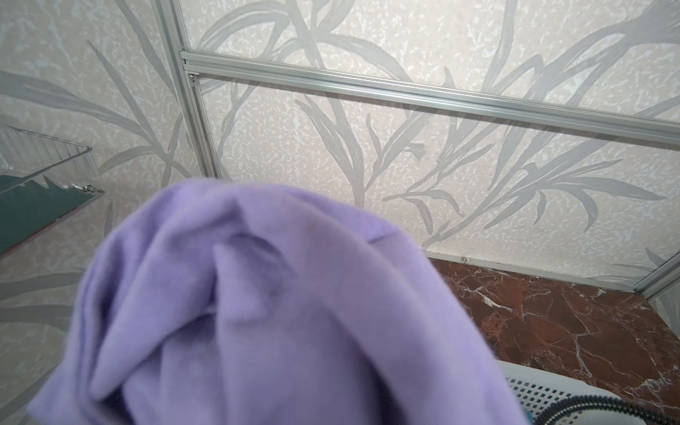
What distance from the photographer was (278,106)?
53.5 centimetres

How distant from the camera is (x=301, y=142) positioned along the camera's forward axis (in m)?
0.581

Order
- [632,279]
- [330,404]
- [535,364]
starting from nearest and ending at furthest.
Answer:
1. [330,404]
2. [535,364]
3. [632,279]

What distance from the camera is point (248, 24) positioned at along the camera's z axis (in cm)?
45.3

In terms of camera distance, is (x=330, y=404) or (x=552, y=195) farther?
(x=552, y=195)

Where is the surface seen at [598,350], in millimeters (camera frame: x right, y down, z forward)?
(558, 279, 529)

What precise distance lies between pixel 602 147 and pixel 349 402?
0.711m

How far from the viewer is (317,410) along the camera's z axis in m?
0.062

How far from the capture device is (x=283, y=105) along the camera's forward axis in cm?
53.3

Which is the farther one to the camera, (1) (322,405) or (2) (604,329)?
(2) (604,329)

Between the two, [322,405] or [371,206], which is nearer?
[322,405]

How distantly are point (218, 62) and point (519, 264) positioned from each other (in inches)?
34.89

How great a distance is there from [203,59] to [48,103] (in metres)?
0.240

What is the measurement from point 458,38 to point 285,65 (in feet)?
1.042

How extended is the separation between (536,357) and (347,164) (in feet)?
1.830

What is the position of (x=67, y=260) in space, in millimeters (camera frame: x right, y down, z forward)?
(-401, 65, 368)

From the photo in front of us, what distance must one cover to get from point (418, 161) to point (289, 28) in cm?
36.4

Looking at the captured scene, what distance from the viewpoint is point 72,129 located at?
1.143 ft

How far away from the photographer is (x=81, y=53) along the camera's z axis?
1.124 feet

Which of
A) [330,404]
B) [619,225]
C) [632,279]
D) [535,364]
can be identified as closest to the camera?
[330,404]

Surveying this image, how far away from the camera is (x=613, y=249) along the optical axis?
0.637 metres

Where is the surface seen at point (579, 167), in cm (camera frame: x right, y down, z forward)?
(52.0, -9.1, 52.9)

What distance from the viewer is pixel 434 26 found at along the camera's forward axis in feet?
1.377
